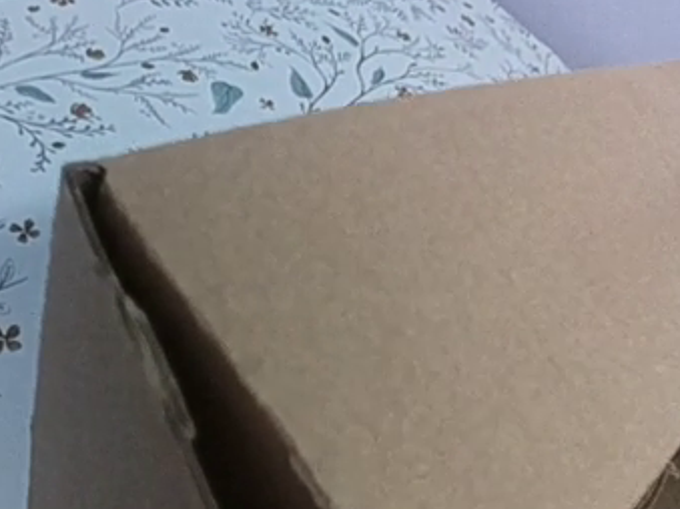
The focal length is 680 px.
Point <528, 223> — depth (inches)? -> 3.6 in
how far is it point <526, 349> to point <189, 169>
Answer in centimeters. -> 4.3 cm
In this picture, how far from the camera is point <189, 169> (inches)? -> 3.0 in
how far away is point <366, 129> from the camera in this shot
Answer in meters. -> 0.095 m
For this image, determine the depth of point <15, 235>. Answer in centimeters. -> 26.5 cm
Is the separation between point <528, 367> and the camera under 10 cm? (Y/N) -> Y
